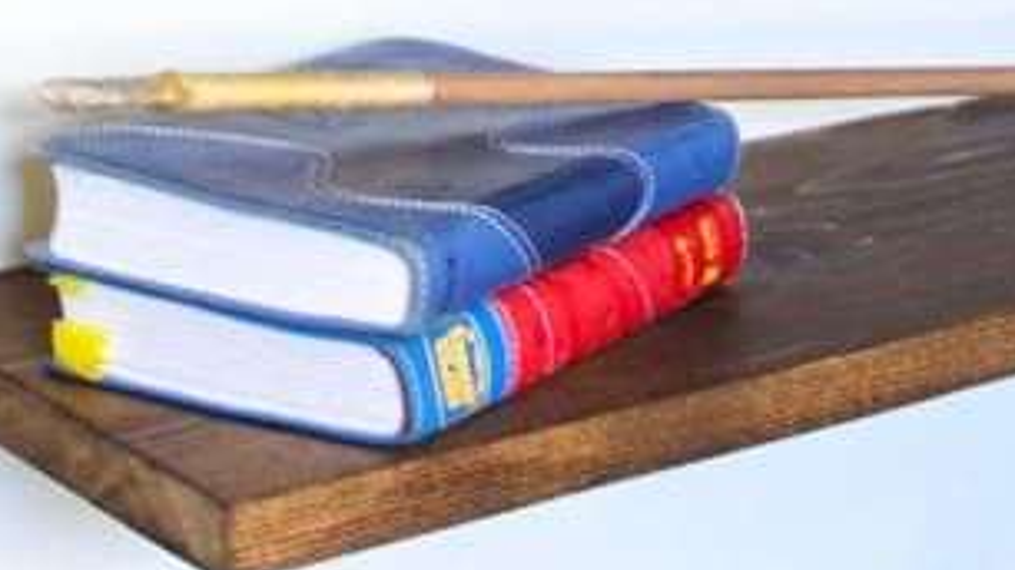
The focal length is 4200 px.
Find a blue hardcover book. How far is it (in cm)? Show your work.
Position in the image: (389, 359)
Endpoints: (71, 379), (741, 263)
Size in the image = √((741 − 71)² + (379 − 263)²) = 680 px
Real size ≈ 17.5 cm
Depth = focal length × real size / size in the image = 4200 × 17.5 / 680 = 108.1 cm
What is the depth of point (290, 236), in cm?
106.3
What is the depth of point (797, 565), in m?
1.38
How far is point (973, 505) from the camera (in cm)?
143.6
